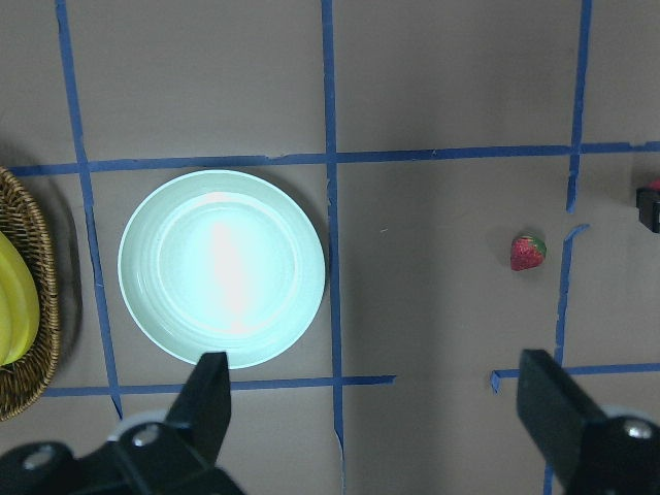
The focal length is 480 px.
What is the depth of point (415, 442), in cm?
53.4
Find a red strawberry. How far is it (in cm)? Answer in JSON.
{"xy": [528, 250], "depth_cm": 46.3}
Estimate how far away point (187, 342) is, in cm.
48.9
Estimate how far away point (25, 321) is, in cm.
44.6
